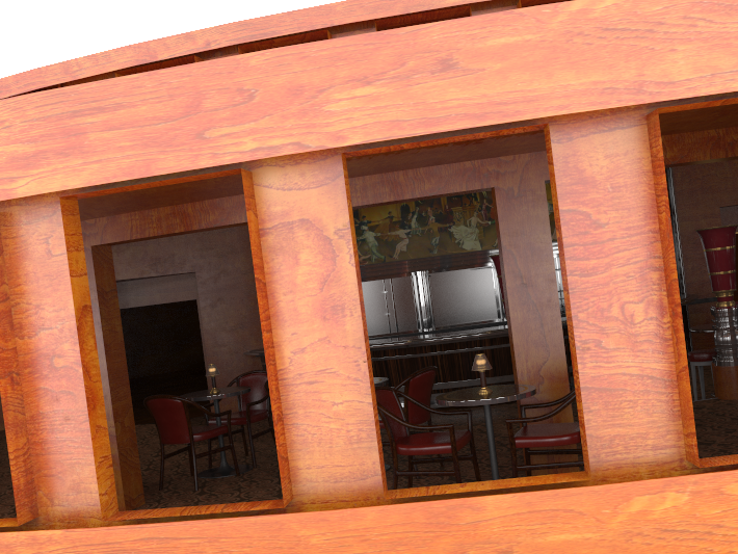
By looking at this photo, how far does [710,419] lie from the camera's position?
311 inches

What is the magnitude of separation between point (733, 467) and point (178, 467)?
5.91 metres

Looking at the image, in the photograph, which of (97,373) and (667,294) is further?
(97,373)

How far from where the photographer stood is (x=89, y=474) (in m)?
4.17

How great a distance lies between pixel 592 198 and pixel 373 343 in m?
9.41

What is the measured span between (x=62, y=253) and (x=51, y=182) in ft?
1.26

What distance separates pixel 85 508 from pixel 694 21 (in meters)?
3.33

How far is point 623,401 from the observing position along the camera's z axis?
152 inches

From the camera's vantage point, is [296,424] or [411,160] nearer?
[296,424]

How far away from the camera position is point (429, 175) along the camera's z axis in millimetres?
6378

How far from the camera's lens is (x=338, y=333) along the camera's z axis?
156 inches

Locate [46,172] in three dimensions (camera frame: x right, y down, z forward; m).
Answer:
(-1.39, -0.45, 3.94)

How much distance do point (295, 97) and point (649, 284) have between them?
1.65 m

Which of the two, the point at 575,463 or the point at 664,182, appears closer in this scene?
the point at 664,182

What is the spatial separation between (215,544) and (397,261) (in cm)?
1206

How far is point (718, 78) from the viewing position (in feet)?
12.0

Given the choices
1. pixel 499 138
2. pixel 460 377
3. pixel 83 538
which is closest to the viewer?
pixel 83 538

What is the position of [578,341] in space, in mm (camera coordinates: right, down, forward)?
(872, 270, 3874)

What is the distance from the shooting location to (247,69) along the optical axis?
12.4 ft

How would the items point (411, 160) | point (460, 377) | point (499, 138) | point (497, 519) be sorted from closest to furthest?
point (497, 519) < point (499, 138) < point (411, 160) < point (460, 377)

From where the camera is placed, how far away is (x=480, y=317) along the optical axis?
16.1 meters

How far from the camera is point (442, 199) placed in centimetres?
1591

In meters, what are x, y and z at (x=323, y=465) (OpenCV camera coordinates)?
(-0.20, 0.82, 3.98)
